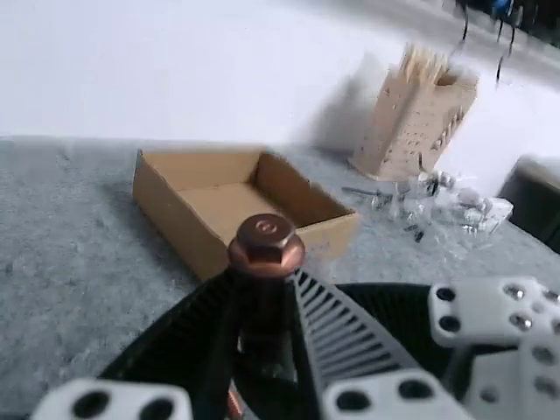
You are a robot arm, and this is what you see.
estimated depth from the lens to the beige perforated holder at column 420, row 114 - 70 cm
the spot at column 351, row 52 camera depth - 71 cm
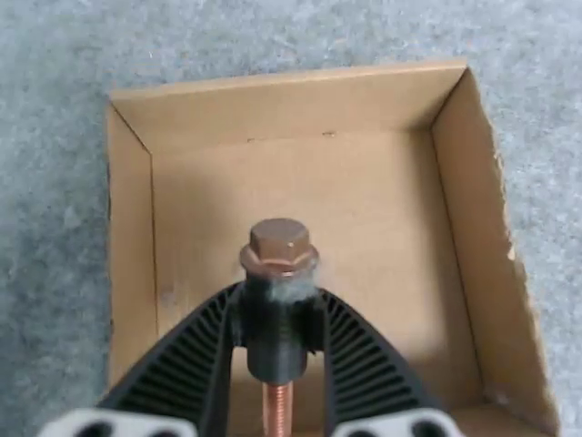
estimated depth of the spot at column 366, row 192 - 21 cm
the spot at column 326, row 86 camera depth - 18 cm
